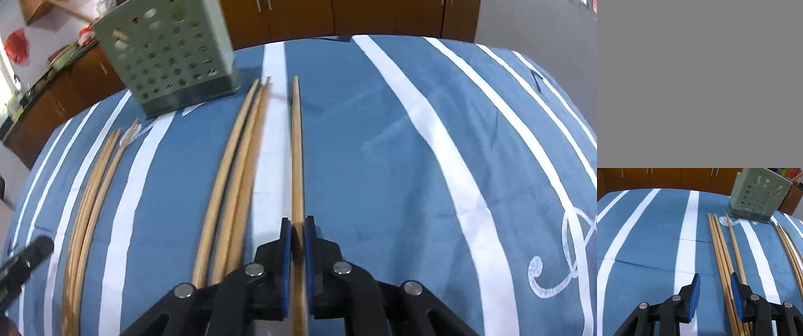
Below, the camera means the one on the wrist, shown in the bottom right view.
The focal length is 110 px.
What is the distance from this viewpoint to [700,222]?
0.234 m

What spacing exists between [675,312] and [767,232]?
27.6cm

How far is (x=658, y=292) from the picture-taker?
0.134 m

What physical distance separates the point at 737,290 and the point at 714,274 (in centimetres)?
7.2

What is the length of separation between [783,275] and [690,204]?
27.4 centimetres

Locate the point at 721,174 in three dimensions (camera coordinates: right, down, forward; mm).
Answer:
(222, -897, 1085)

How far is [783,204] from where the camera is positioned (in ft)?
4.372

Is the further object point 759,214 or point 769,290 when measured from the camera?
point 759,214

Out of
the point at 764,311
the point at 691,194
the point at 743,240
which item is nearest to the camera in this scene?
the point at 764,311

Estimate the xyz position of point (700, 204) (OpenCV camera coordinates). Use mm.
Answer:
(-1, -128, 286)

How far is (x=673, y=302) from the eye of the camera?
0.252 feet

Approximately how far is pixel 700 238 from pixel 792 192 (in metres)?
1.919

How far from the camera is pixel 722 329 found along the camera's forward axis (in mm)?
112

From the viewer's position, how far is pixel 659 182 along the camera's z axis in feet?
3.659

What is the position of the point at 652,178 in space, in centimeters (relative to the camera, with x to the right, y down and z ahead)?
(-59.8, -85.1, 106.0)

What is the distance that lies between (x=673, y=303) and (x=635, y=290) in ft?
0.286

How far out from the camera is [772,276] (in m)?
0.167

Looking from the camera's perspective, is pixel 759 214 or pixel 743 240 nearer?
pixel 743 240

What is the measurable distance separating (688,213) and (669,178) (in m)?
1.191

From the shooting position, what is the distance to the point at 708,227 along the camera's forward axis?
22.6cm

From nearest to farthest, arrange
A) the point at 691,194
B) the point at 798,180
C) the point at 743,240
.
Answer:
the point at 743,240, the point at 691,194, the point at 798,180

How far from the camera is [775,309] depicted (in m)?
0.063
